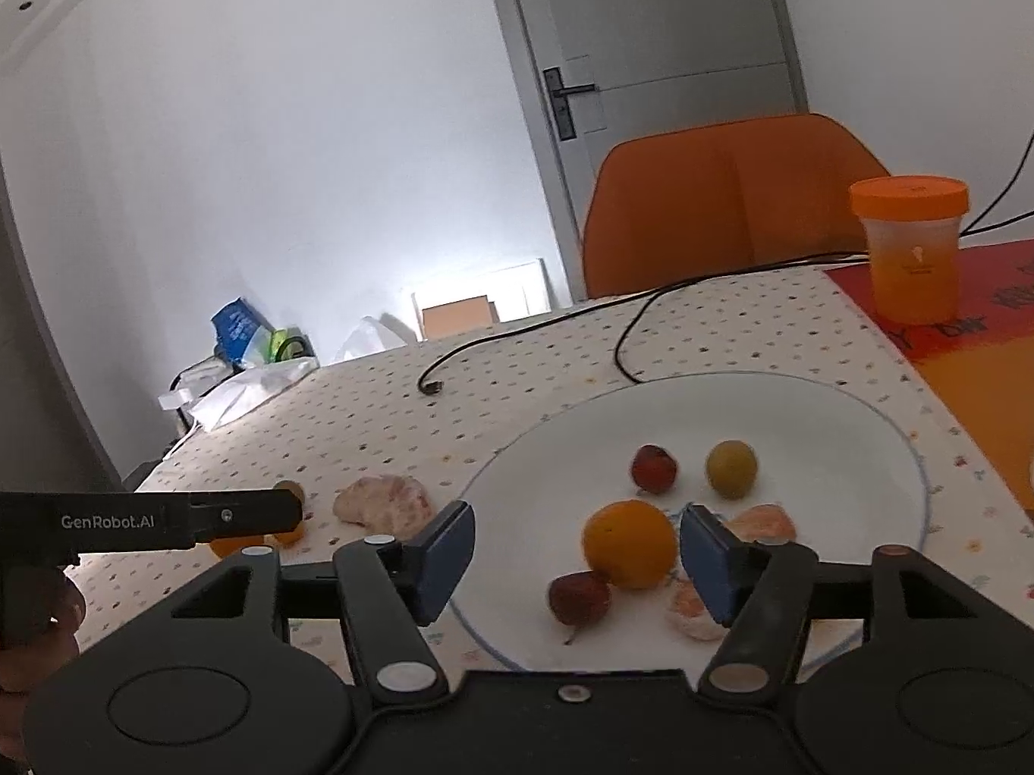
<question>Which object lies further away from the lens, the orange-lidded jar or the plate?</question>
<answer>The orange-lidded jar</answer>
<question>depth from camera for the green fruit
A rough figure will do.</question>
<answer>About 26 cm</answer>
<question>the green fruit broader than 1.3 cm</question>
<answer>Yes</answer>
